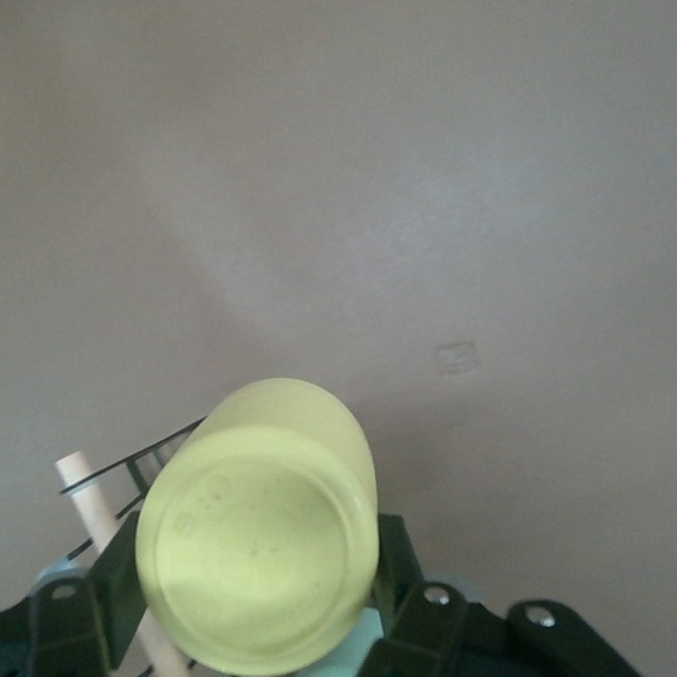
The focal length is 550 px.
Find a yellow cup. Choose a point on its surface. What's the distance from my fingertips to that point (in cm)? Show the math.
Where the fingertips would meet: pixel (269, 539), depth ≈ 16.4 cm
Yellow cup: pixel (255, 542), depth ≈ 12.8 cm
Ahead = object depth − fingertip depth = 12.8 − 16.4 = -3.6 cm
Right of the fingertips ≈ -0.1 cm
Down from the fingertips ≈ -1.2 cm
Distance = √(ahead² + right² + down²) = √((-3.6)² + (-0.1)² + (-1.2)²) = 3.8 cm
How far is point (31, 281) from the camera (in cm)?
45.3
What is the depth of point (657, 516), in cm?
37.9
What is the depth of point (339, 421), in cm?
16.6
